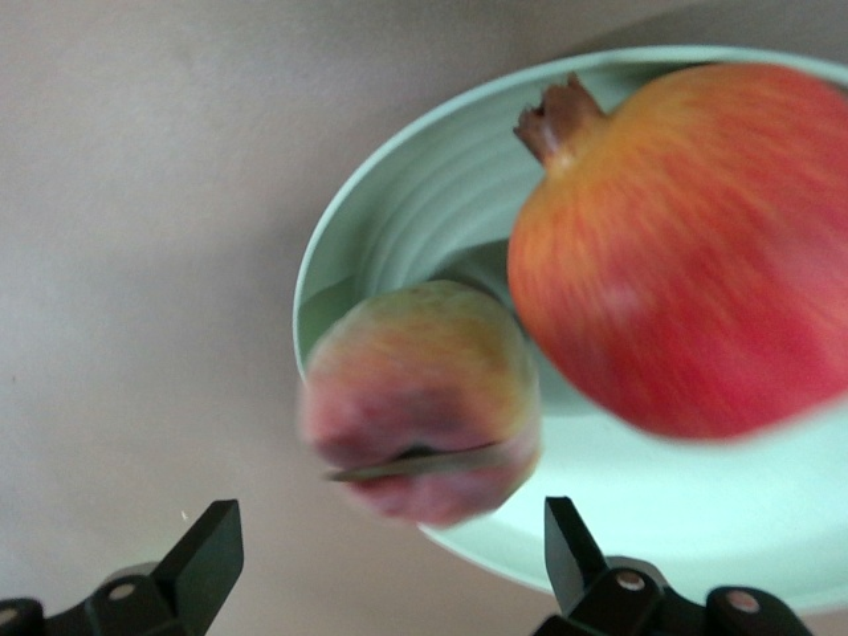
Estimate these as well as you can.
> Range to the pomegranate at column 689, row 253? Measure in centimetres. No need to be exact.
10 cm from the camera.
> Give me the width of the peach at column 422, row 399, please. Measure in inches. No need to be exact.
I'd say 3 in.
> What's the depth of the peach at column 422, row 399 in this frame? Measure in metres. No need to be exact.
The depth is 0.15 m.
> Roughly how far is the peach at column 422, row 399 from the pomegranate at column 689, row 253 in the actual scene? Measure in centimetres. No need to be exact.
Straight line: 8 cm.
